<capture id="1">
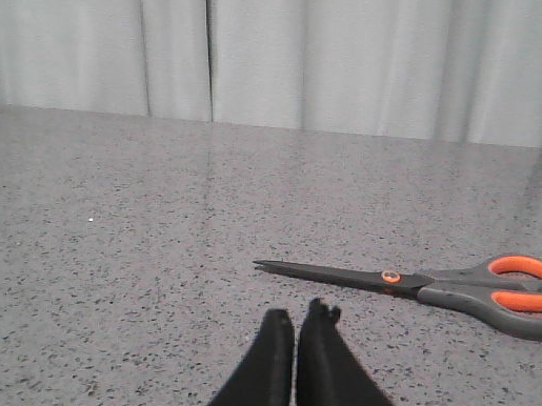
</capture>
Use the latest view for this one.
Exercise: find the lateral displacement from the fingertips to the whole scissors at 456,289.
9.2 cm right
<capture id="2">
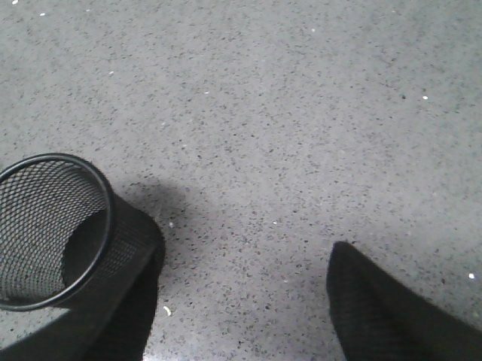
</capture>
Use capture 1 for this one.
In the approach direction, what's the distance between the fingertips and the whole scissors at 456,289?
approx. 15.9 cm
